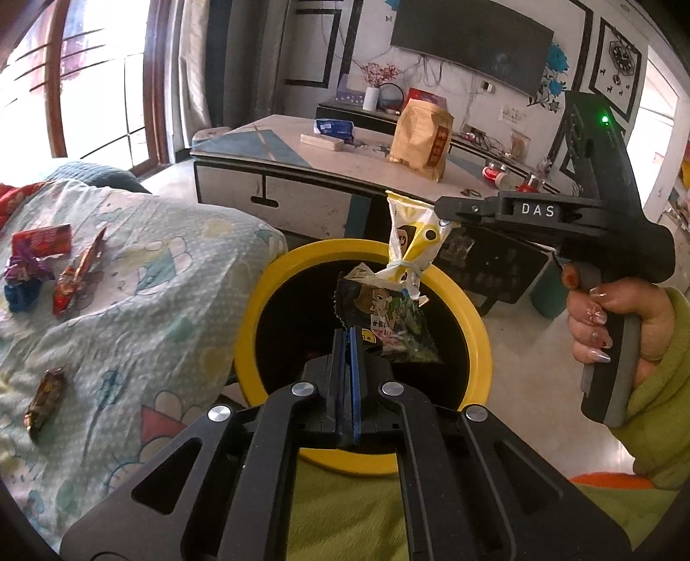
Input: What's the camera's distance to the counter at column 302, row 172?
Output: 73.6 centimeters.
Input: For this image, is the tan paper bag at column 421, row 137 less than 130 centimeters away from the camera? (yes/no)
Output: Yes.
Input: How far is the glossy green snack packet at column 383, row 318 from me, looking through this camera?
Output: 14.8 centimeters.
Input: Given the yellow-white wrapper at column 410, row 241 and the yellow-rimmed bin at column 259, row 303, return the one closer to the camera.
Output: The yellow-white wrapper.
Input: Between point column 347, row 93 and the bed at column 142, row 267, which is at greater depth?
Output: Point column 347, row 93.
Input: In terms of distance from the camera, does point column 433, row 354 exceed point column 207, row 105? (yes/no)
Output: No.
